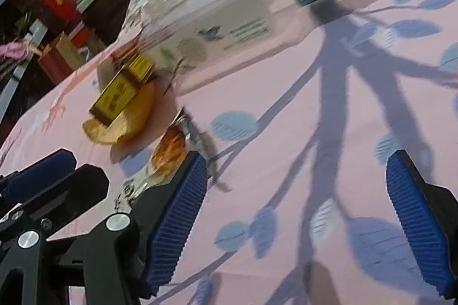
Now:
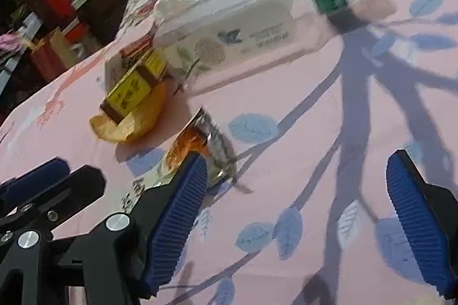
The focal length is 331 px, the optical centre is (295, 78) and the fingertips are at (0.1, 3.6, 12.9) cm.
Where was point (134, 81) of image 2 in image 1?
[120, 83]
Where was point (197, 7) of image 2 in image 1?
[180, 6]
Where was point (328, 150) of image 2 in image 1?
[305, 146]
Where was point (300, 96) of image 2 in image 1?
[280, 91]
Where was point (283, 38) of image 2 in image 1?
[264, 32]
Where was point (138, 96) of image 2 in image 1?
[125, 98]
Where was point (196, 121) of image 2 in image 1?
[176, 121]
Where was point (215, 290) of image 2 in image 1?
[195, 288]
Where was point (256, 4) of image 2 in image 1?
[233, 0]
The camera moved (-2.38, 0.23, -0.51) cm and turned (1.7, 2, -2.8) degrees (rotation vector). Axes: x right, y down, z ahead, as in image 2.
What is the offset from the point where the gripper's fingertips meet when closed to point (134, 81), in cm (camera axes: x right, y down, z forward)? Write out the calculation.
In image 1: (120, 83)
Lens distortion: too large to triangulate
Depth by eye ~ 24.9 cm
Right of the camera ~ -13.3 cm
Down from the camera ~ 0.2 cm
From the fingertips = (right, down, depth) - fingertips = (-13.3, 0.2, 24.9) - (0.1, 3.6, 12.9) = (-13.4, -3.4, 12.0) cm
Between the fingers? no
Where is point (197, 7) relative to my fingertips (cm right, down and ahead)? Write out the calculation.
In image 1: (180, 6)
Lens distortion: too large to triangulate
Depth by eye ~ 29.2 cm
Right of the camera ~ -9.1 cm
Down from the camera ~ -6.6 cm
From the fingertips = (right, down, depth) - fingertips = (-9.1, -6.6, 29.2) - (0.1, 3.6, 12.9) = (-9.2, -10.2, 16.3) cm
Between the fingers? no
